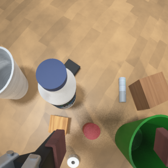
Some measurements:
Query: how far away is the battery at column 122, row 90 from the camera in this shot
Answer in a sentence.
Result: Along the camera's viewing axis, the battery at column 122, row 90 is 27.5 cm out.
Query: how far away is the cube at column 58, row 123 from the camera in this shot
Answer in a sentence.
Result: Along the camera's viewing axis, the cube at column 58, row 123 is 23.7 cm out.
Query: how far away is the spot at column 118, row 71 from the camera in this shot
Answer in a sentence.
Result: Along the camera's viewing axis, the spot at column 118, row 71 is 29.9 cm out.
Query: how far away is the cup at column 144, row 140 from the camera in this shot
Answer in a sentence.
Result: Along the camera's viewing axis, the cup at column 144, row 140 is 25.5 cm out.
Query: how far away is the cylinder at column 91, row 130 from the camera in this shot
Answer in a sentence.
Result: Along the camera's viewing axis, the cylinder at column 91, row 130 is 22.4 cm out.
